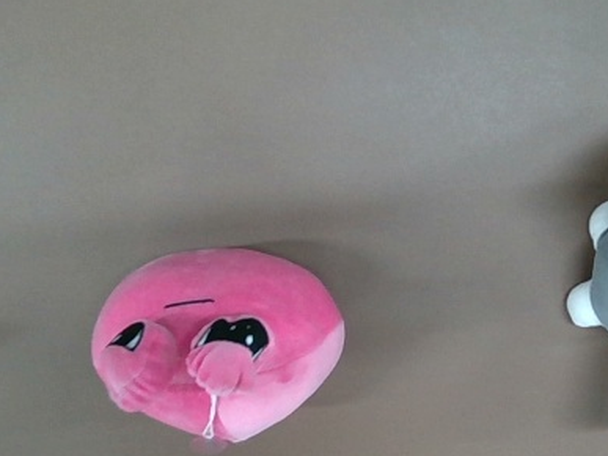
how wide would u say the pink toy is Approximately 16.4 cm.
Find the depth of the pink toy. It's roughly 36.6 cm from the lens.
